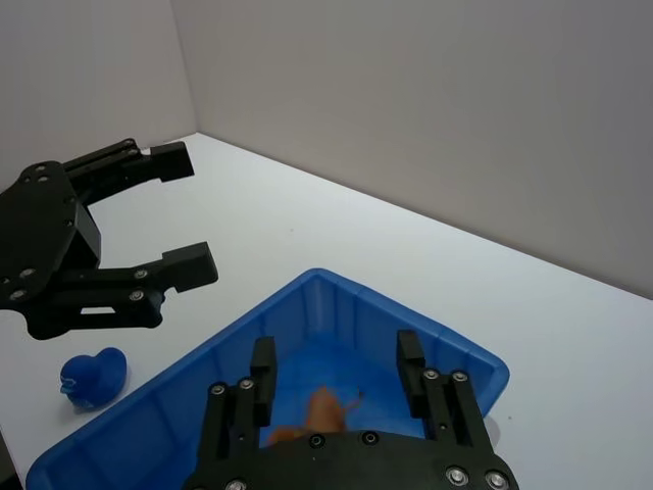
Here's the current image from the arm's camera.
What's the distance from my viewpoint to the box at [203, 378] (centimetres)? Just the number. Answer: 28.9
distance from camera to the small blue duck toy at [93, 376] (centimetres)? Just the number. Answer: 31.9
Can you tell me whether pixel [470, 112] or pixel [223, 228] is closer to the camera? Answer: pixel [470, 112]
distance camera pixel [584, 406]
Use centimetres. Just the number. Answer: 31.6
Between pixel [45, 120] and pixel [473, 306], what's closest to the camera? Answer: pixel [473, 306]
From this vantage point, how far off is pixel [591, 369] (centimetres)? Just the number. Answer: 34.4
